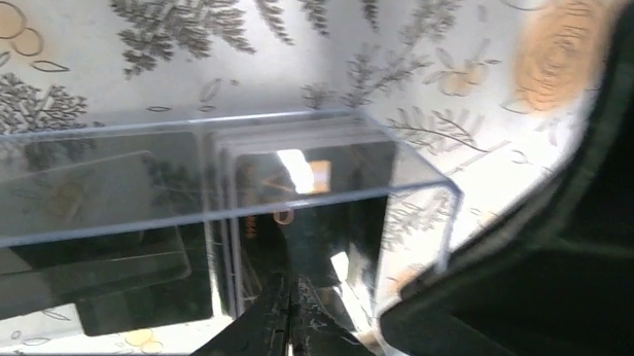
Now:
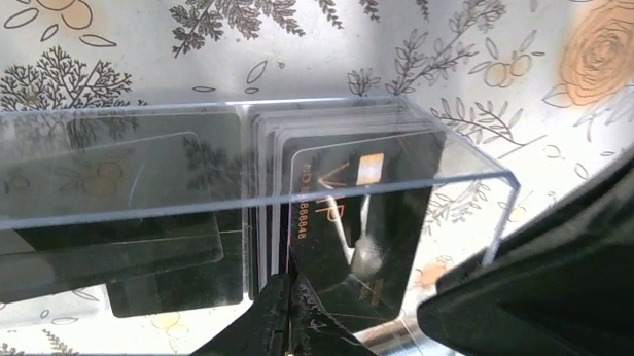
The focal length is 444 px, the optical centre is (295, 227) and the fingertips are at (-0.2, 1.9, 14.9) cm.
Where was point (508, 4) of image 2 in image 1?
[458, 15]
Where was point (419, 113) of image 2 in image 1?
[373, 124]
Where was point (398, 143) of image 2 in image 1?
[350, 154]
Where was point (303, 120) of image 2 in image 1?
[258, 136]
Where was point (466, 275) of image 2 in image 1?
[421, 283]
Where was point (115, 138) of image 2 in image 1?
[74, 159]
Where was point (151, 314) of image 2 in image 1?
[124, 332]
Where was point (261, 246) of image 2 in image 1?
[227, 261]
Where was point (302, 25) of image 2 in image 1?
[252, 43]
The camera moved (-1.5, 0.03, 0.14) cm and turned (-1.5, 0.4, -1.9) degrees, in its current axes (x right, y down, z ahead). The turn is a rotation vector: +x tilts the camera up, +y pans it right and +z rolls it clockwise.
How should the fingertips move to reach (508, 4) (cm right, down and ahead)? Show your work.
In image 1: (458, 15)
Lens distortion: small
Without the rotation = (458, 15) rotated by (1.5, -0.4, 1.9) degrees = (464, 7)
Disparity in x = 464 - 508 = -44 px
Pixels from centre = 464 - 295 = 169 px
Depth = (focal length * move right - pixels from centre * move ahead) / disparity = (444 * (-1.5) - 169 * 0.14) / (-44) = (-666 - 23.66) / (-44) = -689.66 / (-44) = 15.7 cm
Right of the camera = (x - centre x) * depth / focal length = (508 - 295) * 15.7 / 444 = 7.5 cm
Down from the camera = (y - centre y) * depth / focal length = (4 - 227) * 15.7 / 444 = -7.9 cm
Offset = (right, down, depth) - fingertips = (7.5, -7.9, 15.7) - (-0.2, 1.9, 14.9) = (7.7, -9.8, 0.8) cm
Between the fingers? no
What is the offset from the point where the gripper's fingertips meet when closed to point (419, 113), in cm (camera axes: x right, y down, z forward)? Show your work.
In image 1: (373, 124)
Lens distortion: small
Without the rotation = (373, 124) rotated by (1.5, -0.4, 1.9) degrees = (374, 114)
Disparity in x = 374 - 419 = -45 px
Pixels from centre = 374 - 295 = 79 px
Depth = (focal length * move right - pixels from centre * move ahead) / disparity = (444 * (-1.5) - 79 * 0.14) / (-45) = (-666 - 11.06) / (-45) = -677.06 / (-45) = 15.0 cm
Right of the camera = (x - centre x) * depth / focal length = (419 - 295) * 15.0 / 444 = 4.2 cm
Down from the camera = (y - centre y) * depth / focal length = (113 - 227) * 15.0 / 444 = -3.9 cm
Offset = (right, down, depth) - fingertips = (4.2, -3.9, 15.0) - (-0.2, 1.9, 14.9) = (4.4, -5.8, 0.1) cm
Between the fingers? no
